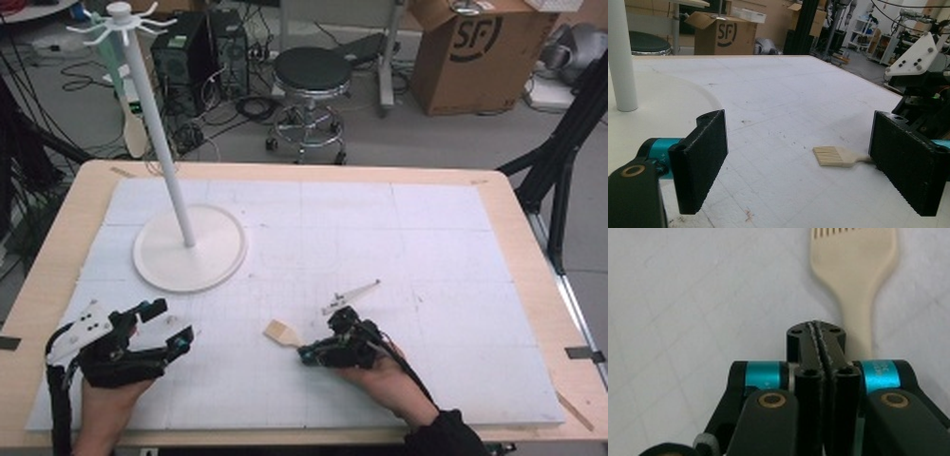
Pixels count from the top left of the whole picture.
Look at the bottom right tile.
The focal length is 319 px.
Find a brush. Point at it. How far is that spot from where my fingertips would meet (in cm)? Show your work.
Where the fingertips would meet: pixel (805, 355), depth ≈ 11.2 cm
Brush: pixel (854, 234), depth ≈ 11.6 cm
Forward = object depth - fingertip depth = 11.6 - 11.2 = 0.4 cm
Right of the fingertips ≈ 1.8 cm
Down from the fingertips ≈ -4.4 cm
Distance = √(forward² + right² + down²) = √(0.4² + 1.8² + (-4.4)²) = 4.8 cm
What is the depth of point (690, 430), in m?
0.126
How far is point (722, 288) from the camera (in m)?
0.145
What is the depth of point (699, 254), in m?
0.161
